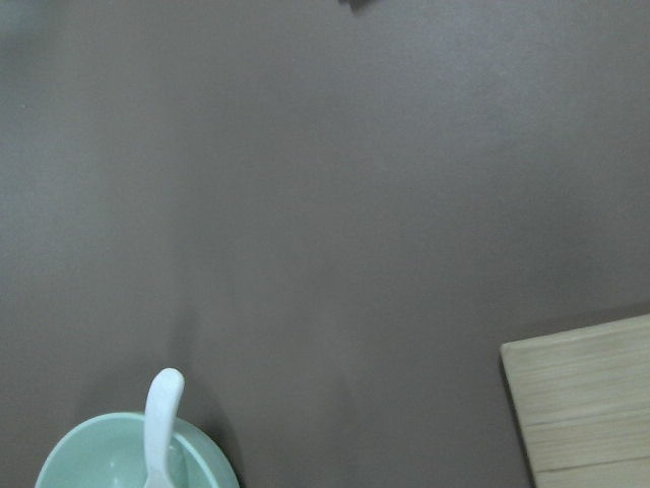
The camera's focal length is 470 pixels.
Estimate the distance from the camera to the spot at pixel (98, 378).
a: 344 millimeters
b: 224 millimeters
a: 344 millimeters
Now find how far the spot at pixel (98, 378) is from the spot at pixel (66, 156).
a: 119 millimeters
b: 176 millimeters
b: 176 millimeters
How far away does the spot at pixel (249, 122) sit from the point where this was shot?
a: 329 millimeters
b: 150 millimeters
a: 329 millimeters
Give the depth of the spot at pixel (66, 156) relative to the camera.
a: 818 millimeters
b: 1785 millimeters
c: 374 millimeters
c: 374 millimeters
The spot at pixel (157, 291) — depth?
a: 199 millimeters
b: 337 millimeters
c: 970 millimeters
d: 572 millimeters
b: 337 millimeters
